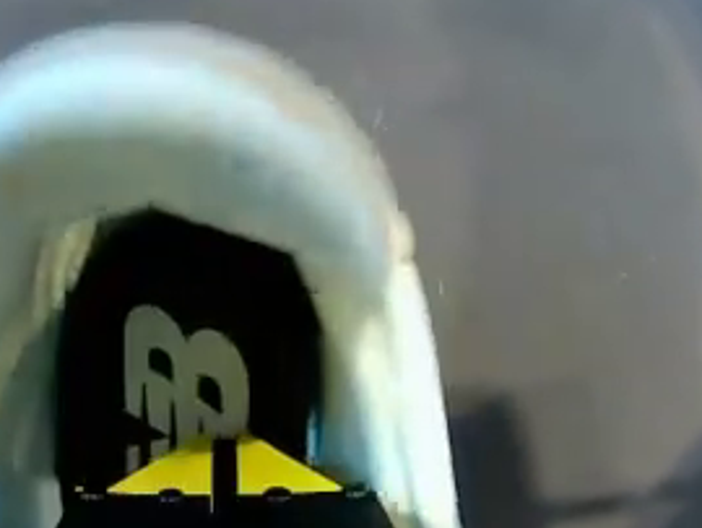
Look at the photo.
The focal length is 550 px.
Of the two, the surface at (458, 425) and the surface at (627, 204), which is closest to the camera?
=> surface at (458, 425)
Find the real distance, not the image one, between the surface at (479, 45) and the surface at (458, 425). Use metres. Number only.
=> 0.136
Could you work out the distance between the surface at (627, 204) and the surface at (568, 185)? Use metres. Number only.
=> 0.034
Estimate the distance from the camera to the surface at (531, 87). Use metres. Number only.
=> 0.199
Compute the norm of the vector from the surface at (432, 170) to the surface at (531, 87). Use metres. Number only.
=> 0.060
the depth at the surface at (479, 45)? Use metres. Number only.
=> 0.195
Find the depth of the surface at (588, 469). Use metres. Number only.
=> 0.188
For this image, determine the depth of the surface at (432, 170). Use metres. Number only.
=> 0.182
